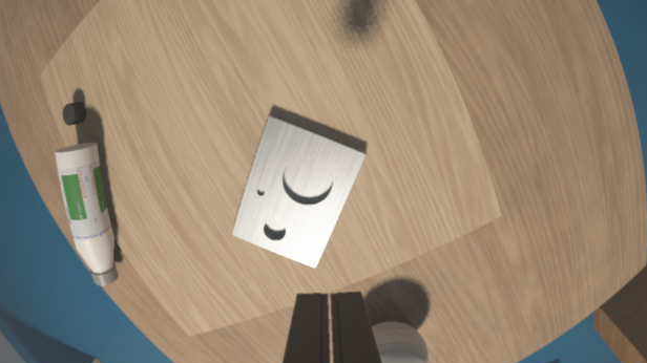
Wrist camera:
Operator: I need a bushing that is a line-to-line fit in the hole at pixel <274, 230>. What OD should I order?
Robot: about 2 centimetres
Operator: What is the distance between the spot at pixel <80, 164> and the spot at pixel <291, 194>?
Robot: about 19 centimetres
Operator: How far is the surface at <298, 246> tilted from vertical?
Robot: about 90 deg
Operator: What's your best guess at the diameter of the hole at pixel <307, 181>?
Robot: about 4 centimetres
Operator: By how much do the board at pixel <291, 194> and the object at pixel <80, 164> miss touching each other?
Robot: about 13 centimetres
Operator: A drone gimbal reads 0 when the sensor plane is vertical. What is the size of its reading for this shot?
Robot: about 73 deg
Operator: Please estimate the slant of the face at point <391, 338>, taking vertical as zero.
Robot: about 9 deg
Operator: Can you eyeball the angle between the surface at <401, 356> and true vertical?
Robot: about 38 deg
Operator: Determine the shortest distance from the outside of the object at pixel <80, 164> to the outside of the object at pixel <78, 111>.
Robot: about 2 centimetres
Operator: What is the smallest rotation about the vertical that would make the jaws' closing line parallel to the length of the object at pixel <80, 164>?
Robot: about 87 deg
